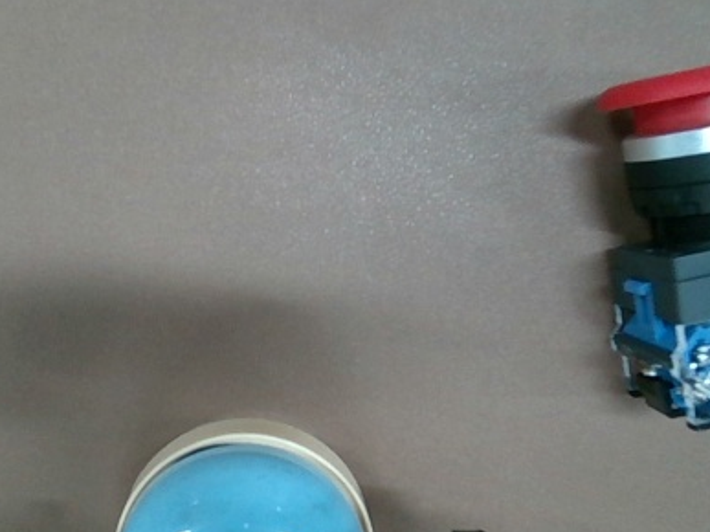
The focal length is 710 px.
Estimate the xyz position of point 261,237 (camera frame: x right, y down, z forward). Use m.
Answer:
(-0.023, -0.007, 0.173)

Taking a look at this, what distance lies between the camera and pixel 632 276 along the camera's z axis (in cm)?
17.3

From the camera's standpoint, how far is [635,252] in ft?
0.561

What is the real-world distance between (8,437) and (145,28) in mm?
106

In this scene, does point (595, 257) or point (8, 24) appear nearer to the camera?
point (8, 24)

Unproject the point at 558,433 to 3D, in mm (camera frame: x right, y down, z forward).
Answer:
(52, 43, 185)

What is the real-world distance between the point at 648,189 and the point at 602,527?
0.290ft

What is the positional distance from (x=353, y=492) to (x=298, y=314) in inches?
1.76

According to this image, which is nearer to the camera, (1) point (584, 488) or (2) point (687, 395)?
(2) point (687, 395)

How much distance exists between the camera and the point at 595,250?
0.183 m

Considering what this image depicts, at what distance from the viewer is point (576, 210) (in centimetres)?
18.2

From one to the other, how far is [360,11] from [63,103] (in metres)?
0.074

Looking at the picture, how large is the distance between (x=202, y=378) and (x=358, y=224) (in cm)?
5.4

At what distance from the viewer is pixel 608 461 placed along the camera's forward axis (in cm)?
18.7

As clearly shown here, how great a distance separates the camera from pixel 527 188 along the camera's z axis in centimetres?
18.0

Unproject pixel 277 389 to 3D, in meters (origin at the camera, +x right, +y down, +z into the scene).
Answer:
(-0.019, 0.031, 0.176)

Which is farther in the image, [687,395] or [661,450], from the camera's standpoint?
[661,450]

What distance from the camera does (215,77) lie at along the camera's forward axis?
0.169 m

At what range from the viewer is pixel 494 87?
17.8 centimetres

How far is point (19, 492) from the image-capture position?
0.553 ft

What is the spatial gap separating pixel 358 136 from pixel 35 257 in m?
0.084
